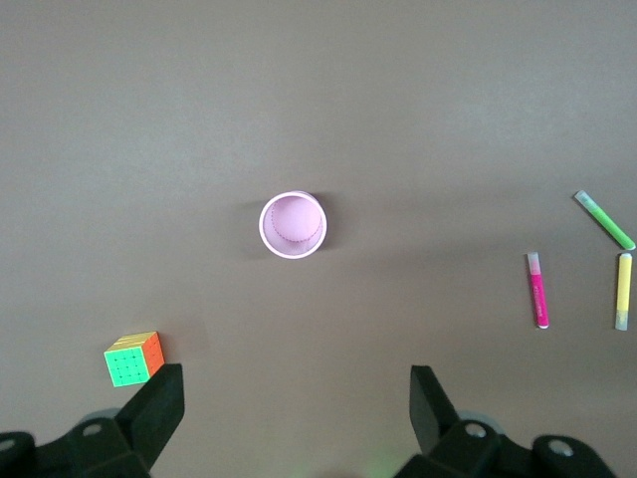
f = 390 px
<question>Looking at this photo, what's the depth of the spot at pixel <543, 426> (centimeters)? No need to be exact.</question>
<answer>Approx. 69cm.</answer>
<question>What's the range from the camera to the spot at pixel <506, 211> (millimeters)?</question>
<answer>Approx. 617mm.</answer>
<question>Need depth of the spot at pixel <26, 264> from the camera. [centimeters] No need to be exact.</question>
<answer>Approx. 62cm.</answer>
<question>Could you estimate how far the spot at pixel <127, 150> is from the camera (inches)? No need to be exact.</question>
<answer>Approx. 23in.</answer>
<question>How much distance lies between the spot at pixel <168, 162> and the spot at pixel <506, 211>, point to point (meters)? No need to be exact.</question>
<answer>Approx. 0.54m.</answer>
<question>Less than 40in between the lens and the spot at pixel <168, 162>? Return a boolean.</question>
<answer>True</answer>
